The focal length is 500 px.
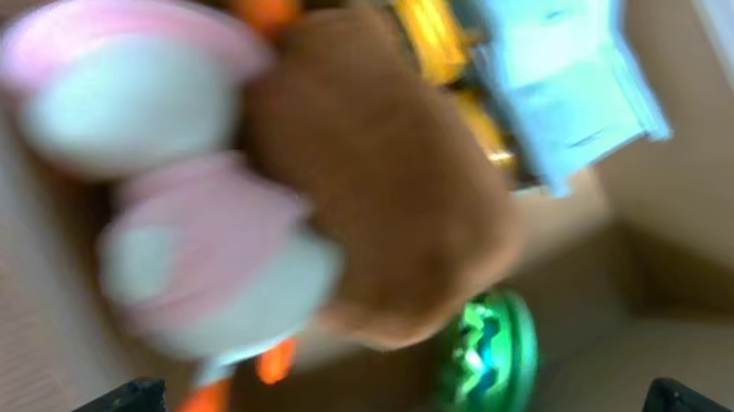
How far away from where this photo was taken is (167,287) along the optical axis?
4.77 inches

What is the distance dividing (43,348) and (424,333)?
157mm

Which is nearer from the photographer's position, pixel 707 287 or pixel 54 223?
pixel 54 223

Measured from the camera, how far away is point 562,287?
218 mm

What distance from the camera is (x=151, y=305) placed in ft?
0.404

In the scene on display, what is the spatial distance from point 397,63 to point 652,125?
89mm

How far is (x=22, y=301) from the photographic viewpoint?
0.201 metres

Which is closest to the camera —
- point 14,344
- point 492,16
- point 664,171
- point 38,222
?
point 38,222

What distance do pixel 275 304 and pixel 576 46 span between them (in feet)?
0.402

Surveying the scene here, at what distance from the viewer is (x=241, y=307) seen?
129 millimetres

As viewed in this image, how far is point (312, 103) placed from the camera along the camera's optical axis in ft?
0.454

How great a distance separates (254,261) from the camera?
0.418 ft

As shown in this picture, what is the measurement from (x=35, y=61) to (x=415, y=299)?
0.361 feet

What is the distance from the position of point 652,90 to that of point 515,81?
53 mm

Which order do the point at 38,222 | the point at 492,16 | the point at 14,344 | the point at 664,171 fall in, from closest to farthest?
the point at 38,222 → the point at 492,16 → the point at 664,171 → the point at 14,344

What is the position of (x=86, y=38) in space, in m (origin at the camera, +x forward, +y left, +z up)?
(0.120, 0.065, 0.038)

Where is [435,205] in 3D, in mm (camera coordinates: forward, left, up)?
(133, -19, 0)

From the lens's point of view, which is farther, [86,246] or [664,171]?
[664,171]

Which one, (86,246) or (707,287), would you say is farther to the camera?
(707,287)

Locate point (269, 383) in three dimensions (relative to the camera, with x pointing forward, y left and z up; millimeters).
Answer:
(204, 40, -74)

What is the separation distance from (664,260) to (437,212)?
0.419ft

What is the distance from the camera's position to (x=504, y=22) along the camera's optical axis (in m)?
0.147

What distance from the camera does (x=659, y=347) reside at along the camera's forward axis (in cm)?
18.0
